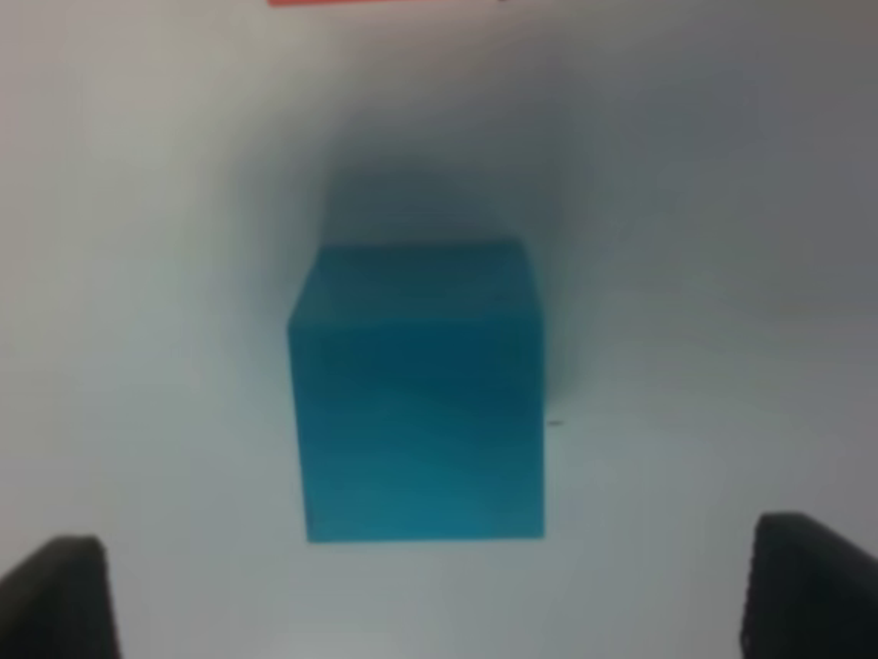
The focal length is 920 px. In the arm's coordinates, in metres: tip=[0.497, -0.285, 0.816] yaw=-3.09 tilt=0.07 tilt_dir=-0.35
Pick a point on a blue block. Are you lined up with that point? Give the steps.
Blue block: pixel (415, 341)
Spot straight below the gripper: (424, 454)
Offset right in the image ~ -0.002 m
Offset up in the image ~ 0.020 m
Image right, in the arm's axes = (cos(yaw), sin(yaw)) = (cos(-3.09), sin(-3.09)) = (-0.999, -0.052)
Image up, in the arm's axes = (-sin(yaw), cos(yaw)) = (0.052, -0.999)
Move = offset right * image right + offset up * image up = -0.002 * (-0.999, -0.052) + 0.020 * (0.052, -0.999) = (0.003, -0.020) m
New position = tip + move = (0.497, -0.285) + (0.003, -0.020) = (0.500, -0.305) m
Length of the move = sqrt(0.003**2 + (-0.020)**2) = 0.02022 m
Lined up (within 0.02 m)? 0.02022 >= 0.02, so no
